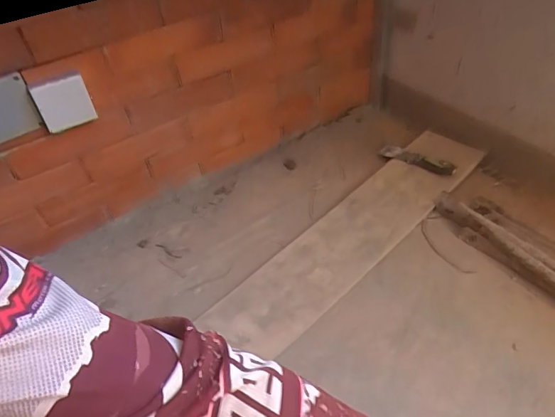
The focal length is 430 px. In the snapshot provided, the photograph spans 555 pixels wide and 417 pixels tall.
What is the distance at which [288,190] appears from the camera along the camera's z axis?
997 millimetres

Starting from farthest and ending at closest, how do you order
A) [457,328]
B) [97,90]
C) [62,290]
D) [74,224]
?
[74,224] → [97,90] → [457,328] → [62,290]

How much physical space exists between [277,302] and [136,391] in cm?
50.3

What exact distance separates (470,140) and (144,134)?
748mm

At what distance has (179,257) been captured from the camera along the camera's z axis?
2.818ft

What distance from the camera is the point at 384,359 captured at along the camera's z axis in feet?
2.24

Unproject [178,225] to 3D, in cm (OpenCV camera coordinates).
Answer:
(-21.3, 3.7, 91.9)

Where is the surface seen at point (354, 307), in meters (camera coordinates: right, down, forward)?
(0.137, 0.173, 0.757)

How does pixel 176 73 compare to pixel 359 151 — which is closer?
pixel 176 73

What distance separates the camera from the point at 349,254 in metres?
0.78

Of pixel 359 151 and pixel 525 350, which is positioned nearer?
pixel 525 350

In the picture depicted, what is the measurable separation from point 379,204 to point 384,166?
13.3cm

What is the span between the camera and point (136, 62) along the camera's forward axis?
769 mm

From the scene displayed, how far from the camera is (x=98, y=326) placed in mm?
257

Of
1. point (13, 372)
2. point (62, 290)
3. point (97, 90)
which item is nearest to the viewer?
point (13, 372)

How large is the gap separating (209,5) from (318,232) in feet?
1.61

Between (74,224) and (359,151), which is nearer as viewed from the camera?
(74,224)

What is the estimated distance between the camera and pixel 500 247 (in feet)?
2.59

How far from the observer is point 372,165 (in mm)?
985

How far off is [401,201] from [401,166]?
0.404 ft

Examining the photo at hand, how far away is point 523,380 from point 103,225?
803 millimetres

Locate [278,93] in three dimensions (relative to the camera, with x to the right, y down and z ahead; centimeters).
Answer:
(0.2, -26.9, 100.8)

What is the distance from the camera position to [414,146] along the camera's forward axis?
1040mm
